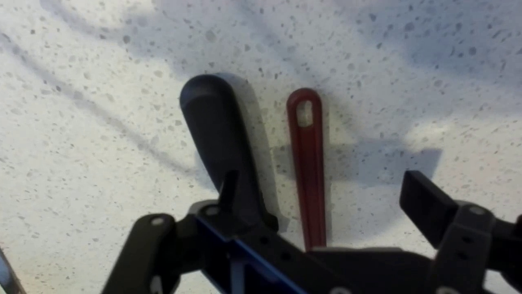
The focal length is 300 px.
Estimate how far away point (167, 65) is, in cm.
15.5
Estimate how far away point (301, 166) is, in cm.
18.8
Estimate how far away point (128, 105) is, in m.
0.167
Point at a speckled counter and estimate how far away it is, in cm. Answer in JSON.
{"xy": [89, 175], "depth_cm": 19.4}
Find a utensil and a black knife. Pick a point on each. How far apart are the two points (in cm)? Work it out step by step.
Utensil: pixel (306, 175), depth ≈ 19.2 cm
Black knife: pixel (218, 130), depth ≈ 15.6 cm
Offset in the image plane ≈ 5.8 cm
Depth offset = 19.2 - 15.6 = 3.6 cm
Straight-line distance = √(offset in the image plane² + depth offset²) = √(5.8² + 3.6²) = 6.8 cm
